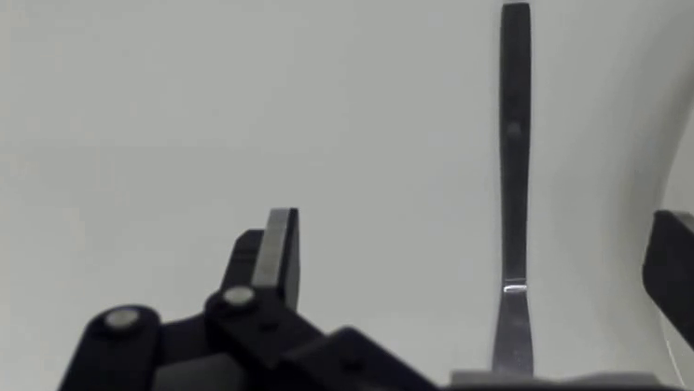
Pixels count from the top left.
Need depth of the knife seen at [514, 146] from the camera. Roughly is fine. 25 cm
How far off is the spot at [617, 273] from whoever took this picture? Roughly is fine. 27 cm
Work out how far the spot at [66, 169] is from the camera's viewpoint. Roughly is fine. 24 cm
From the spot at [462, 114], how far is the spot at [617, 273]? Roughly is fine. 10 cm
